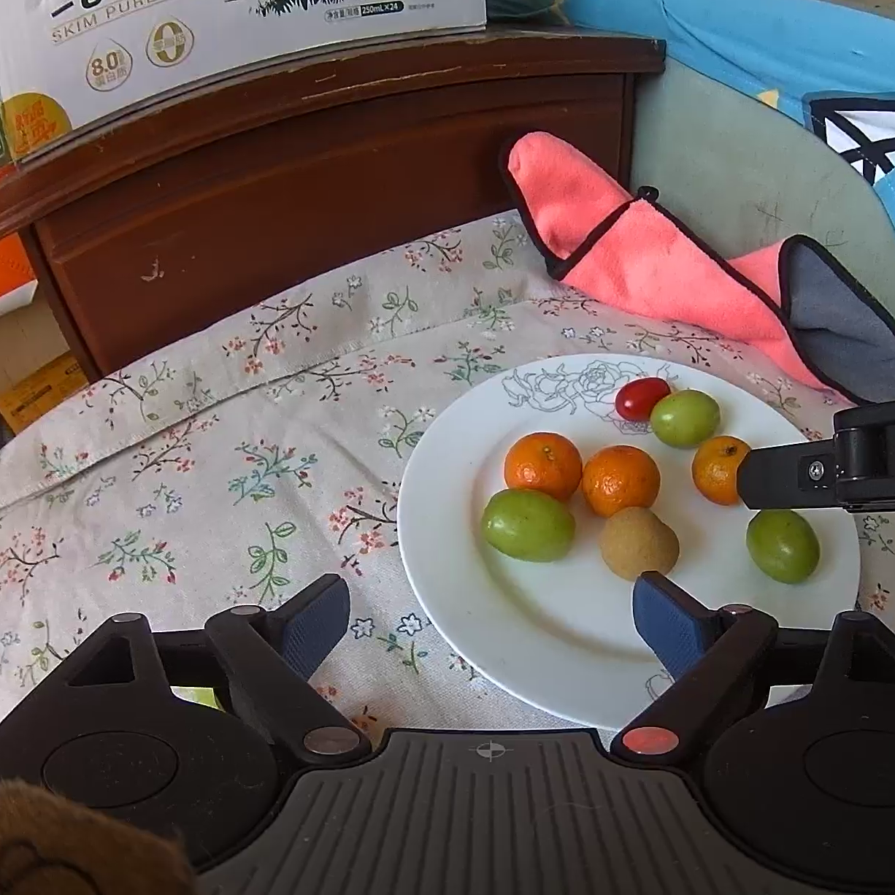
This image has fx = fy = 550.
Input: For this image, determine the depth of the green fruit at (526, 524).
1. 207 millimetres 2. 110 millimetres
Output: 1. 207 millimetres
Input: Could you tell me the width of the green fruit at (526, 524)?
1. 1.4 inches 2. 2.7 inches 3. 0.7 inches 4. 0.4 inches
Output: 1. 1.4 inches
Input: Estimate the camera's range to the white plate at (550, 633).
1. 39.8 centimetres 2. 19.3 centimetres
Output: 2. 19.3 centimetres
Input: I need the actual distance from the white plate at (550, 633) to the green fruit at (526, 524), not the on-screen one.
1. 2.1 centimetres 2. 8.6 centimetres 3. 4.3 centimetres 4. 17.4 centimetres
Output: 3. 4.3 centimetres
